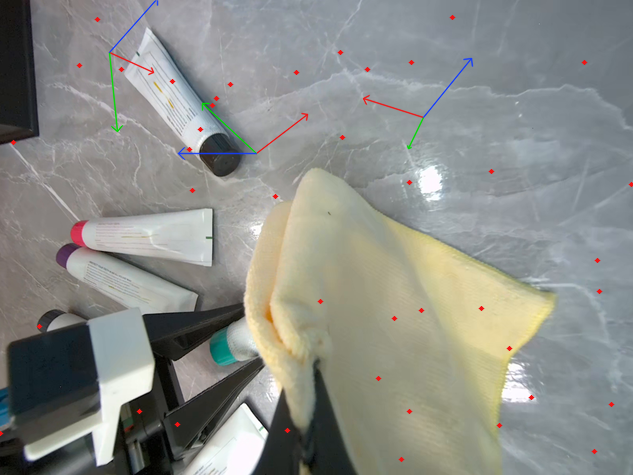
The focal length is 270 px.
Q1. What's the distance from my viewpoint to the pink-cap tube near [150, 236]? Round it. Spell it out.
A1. Twenty-five centimetres

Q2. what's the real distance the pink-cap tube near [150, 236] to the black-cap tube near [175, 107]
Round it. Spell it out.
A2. Eleven centimetres

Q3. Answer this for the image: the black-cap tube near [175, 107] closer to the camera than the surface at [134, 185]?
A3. Yep

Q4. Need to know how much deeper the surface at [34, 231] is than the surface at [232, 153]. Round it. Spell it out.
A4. Thirteen centimetres

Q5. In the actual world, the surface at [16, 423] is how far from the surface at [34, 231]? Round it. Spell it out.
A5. Thirty-seven centimetres

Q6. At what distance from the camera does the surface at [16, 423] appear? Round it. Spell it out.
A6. Nine centimetres

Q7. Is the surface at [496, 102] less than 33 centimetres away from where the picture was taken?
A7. Yep

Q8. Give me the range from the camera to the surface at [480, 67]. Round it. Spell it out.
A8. Seventeen centimetres

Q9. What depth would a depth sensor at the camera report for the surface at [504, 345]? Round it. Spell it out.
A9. Seventeen centimetres

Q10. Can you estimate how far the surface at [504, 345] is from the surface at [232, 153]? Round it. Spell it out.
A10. Twenty-three centimetres

